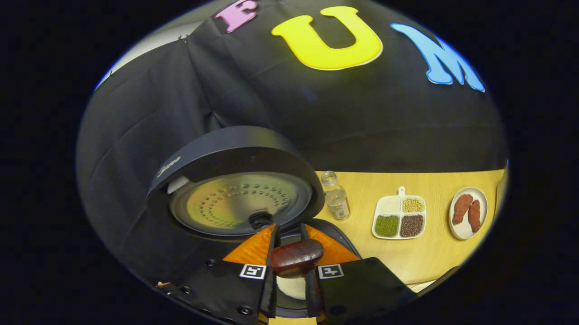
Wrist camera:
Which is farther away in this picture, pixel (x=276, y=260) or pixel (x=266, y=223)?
Pixel (x=266, y=223)
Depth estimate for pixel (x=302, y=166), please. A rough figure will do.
129 millimetres
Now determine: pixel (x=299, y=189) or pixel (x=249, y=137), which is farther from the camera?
Pixel (x=299, y=189)
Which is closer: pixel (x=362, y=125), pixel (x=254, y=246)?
Pixel (x=254, y=246)
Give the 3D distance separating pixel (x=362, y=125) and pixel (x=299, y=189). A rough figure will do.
368 millimetres
